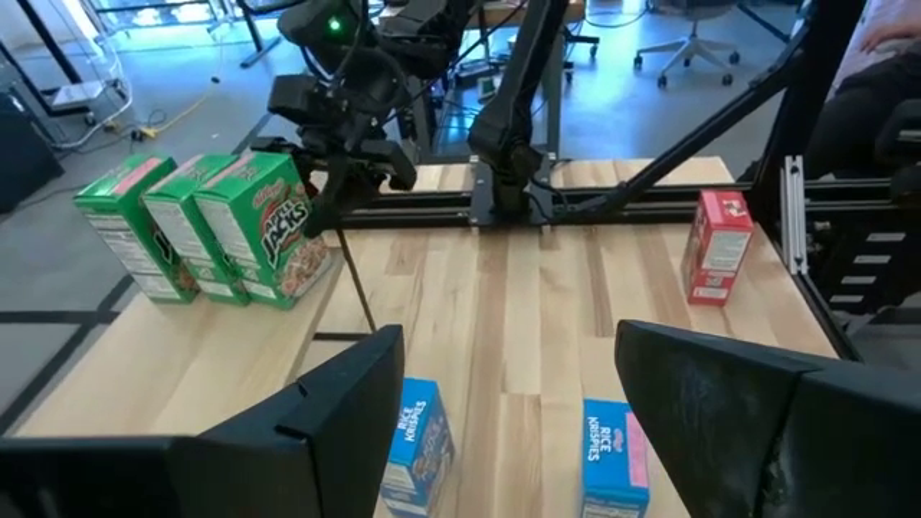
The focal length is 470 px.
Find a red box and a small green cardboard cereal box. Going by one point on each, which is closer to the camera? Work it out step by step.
Red box: pixel (724, 228), depth ≈ 49.4 cm
Small green cardboard cereal box: pixel (170, 206), depth ≈ 35.8 cm
Depths: 35.8 < 49.4
Closer: small green cardboard cereal box
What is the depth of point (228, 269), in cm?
40.8
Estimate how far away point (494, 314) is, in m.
0.59
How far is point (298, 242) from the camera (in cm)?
41.9
